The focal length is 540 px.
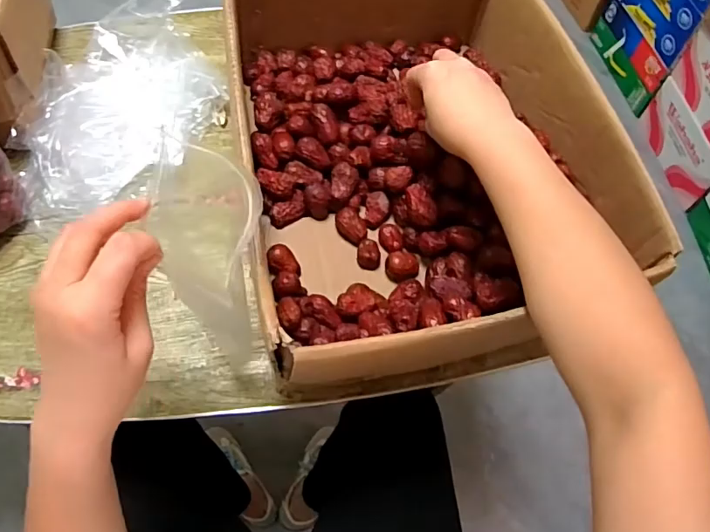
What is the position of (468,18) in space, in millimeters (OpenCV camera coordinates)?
(155, -321, 643)

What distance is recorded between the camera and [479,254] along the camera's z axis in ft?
1.56

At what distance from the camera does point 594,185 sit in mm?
482

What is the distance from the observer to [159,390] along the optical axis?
0.46m

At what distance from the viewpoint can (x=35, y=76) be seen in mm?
490

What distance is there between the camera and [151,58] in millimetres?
579

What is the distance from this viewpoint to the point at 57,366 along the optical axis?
0.26 m

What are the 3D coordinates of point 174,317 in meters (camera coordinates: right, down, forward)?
(-0.168, 0.051, 0.484)

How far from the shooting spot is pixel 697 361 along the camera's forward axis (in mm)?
1278

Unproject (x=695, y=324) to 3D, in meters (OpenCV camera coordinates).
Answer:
(0.978, 0.208, 1.322)

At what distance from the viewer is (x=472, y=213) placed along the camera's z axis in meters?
0.49

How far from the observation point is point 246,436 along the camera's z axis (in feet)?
3.64
